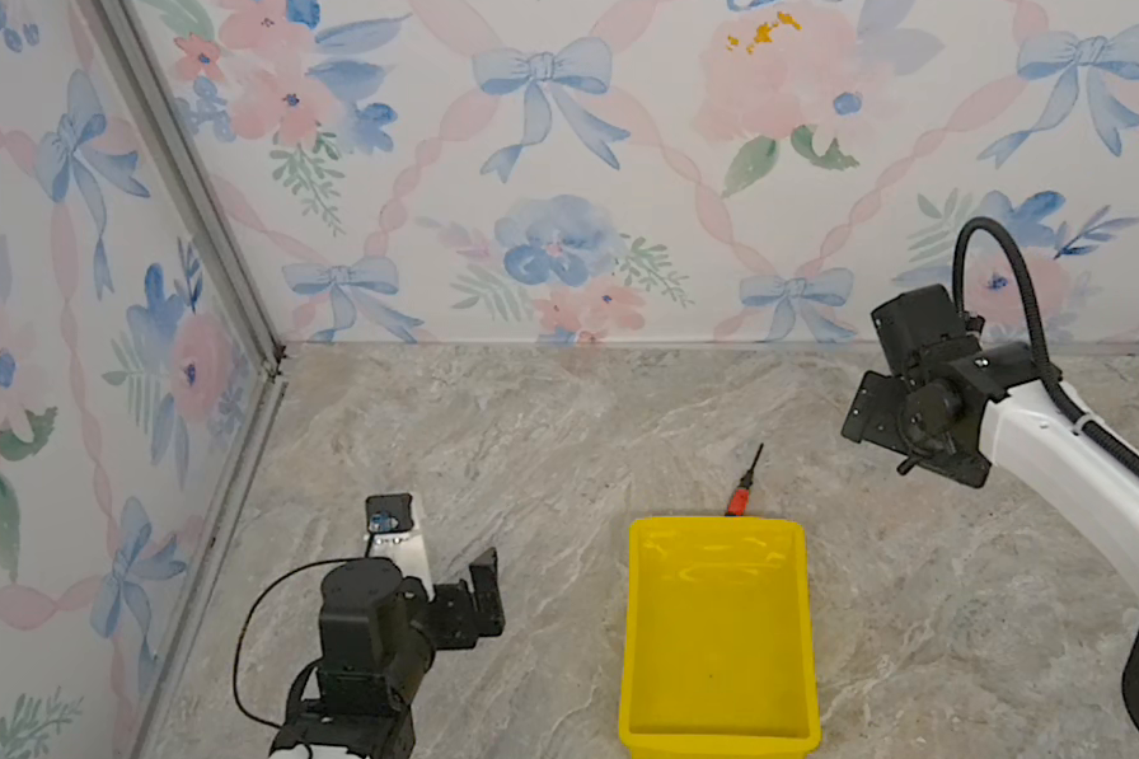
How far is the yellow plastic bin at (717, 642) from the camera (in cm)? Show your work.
Opposite edges: (620, 642), (814, 642)
True size ≈ 18.2 cm
Apparent size = 814 - 620 = 194 px
Focal length ≈ 950 px
Depth = focal length × true size / apparent size = 950 × 18.2 / 194 = 89.1 cm
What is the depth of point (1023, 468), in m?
0.648
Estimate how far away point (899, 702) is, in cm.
93.0
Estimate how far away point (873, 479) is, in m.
1.102
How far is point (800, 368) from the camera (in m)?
1.210
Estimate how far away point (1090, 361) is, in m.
1.215
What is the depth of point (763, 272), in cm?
117.5
